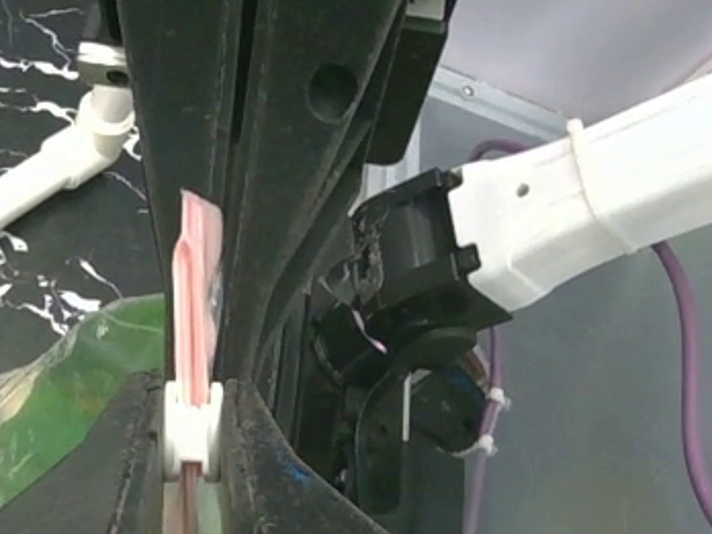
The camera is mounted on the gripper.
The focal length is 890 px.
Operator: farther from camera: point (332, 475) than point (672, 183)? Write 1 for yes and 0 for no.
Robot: 1
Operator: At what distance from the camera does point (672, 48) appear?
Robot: ~739mm
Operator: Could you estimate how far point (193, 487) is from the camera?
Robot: ~128mm
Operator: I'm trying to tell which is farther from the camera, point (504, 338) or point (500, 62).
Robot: Point (500, 62)
